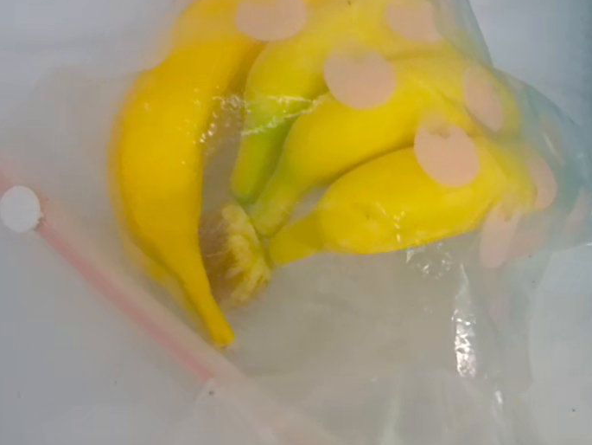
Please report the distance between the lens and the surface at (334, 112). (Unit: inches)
about 7.8 in
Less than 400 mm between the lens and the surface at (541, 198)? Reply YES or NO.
YES
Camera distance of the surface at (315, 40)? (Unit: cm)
about 20.8 cm
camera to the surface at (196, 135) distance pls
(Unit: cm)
about 21.0 cm
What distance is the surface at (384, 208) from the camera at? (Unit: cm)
about 19.1 cm
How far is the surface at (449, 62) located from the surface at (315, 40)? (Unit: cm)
about 5.0 cm
